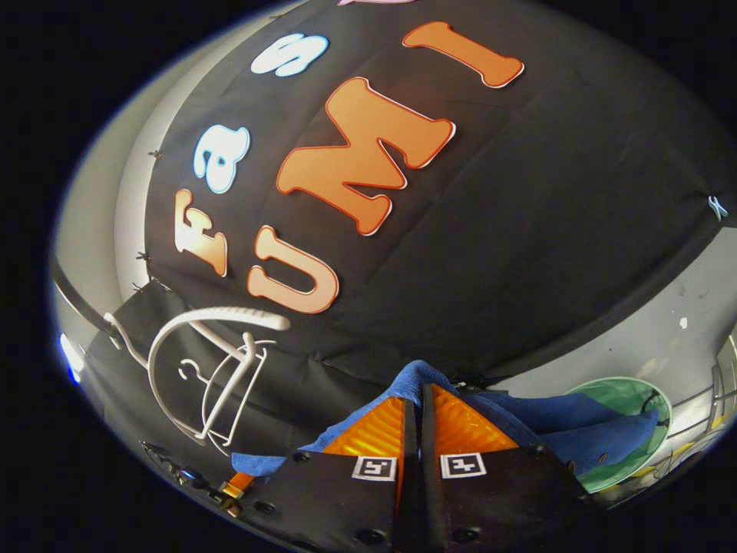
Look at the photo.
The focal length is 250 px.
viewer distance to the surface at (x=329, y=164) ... 20.1 inches
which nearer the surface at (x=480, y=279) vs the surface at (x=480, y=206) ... the surface at (x=480, y=206)
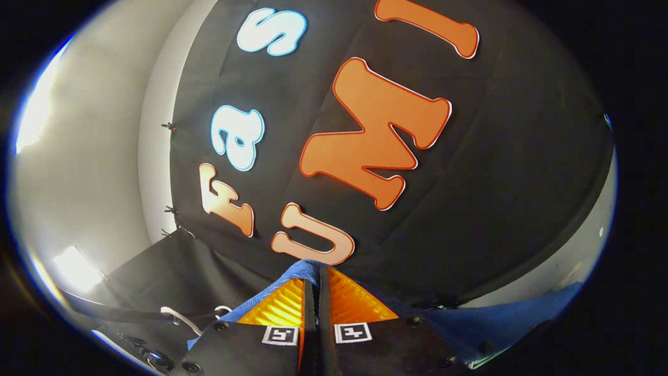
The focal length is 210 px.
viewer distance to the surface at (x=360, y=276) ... 29.1 inches
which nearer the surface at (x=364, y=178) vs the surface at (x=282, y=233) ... the surface at (x=364, y=178)
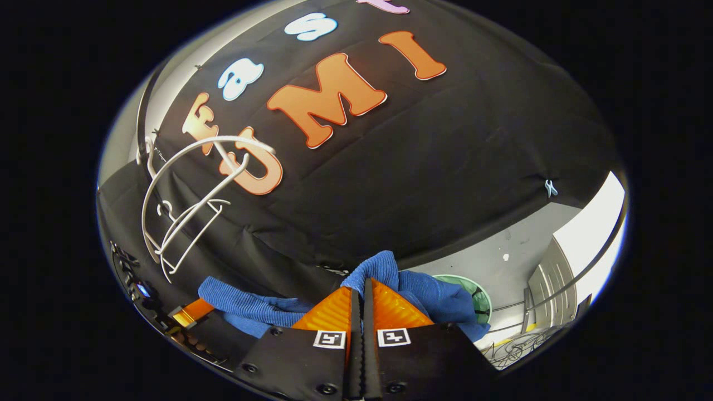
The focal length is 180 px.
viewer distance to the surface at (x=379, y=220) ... 35.0 inches
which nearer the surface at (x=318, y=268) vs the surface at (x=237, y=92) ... the surface at (x=237, y=92)
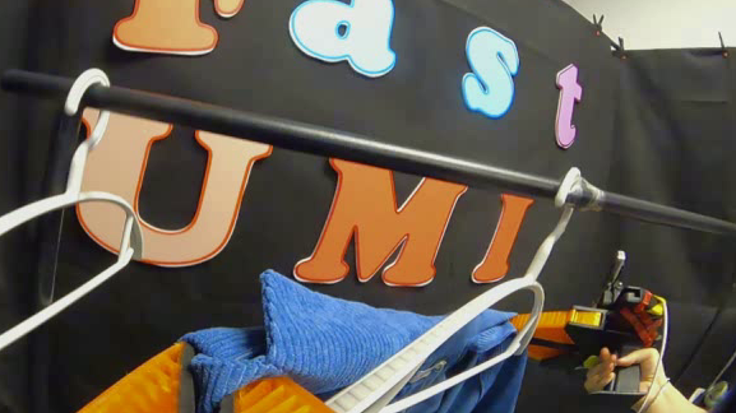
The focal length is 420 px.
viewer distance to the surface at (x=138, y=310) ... 24.9 inches
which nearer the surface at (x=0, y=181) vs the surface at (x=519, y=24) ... the surface at (x=0, y=181)
